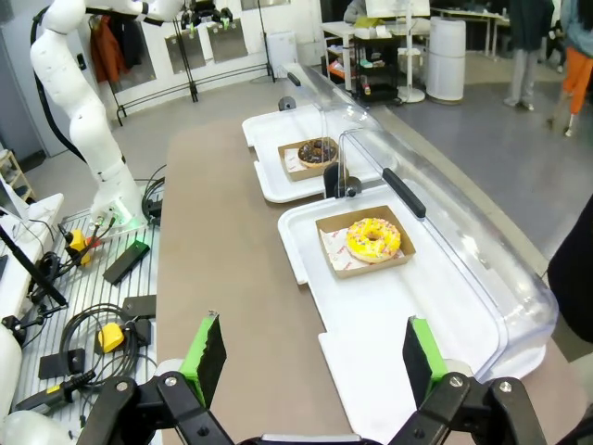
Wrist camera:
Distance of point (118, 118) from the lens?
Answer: Its depth is about 142.9 inches.
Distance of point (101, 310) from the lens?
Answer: Its depth is about 27.8 inches.
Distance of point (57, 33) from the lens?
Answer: Its depth is about 23.3 inches.
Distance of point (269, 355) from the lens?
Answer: Its depth is about 18.5 inches.
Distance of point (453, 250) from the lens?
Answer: Its depth is about 12.6 inches.
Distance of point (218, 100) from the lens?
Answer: Its depth is about 138.3 inches.
